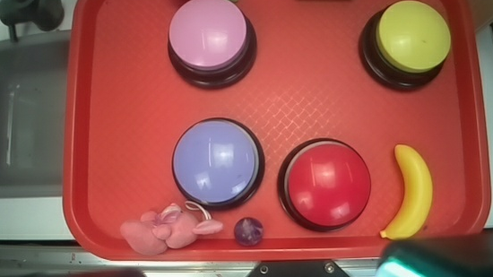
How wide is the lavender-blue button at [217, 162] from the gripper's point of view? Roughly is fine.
Maybe 8 centimeters.
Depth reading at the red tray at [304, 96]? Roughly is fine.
29 centimeters.
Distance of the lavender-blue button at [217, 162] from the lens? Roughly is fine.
About 25 centimeters.
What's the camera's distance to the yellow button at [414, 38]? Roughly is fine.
Maybe 26 centimeters.
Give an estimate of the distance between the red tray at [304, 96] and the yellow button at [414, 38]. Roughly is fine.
11 centimeters
